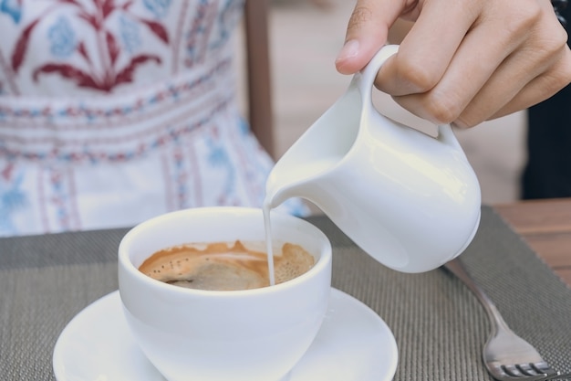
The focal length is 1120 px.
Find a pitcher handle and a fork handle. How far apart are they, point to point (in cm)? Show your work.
Pitcher handle: pixel (368, 88), depth ≈ 45.9 cm
Fork handle: pixel (476, 291), depth ≈ 55.5 cm
Offset across the image ≈ 11.1 cm
Depth offset = 55.5 − 45.9 = 9.6 cm
Straight-line distance = √(offset across the image² + depth offset²) = √(11.1² + 9.6²) = 14.7 cm
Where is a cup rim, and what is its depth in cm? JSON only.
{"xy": [216, 292], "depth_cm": 43.7}
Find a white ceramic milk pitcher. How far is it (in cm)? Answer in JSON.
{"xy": [382, 181], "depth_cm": 45.3}
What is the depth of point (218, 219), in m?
0.511
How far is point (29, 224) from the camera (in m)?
0.728
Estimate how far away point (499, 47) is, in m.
0.483
